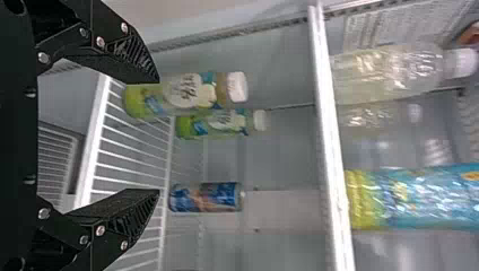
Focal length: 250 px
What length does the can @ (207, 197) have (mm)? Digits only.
135
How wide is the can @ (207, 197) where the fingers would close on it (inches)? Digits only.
1.9
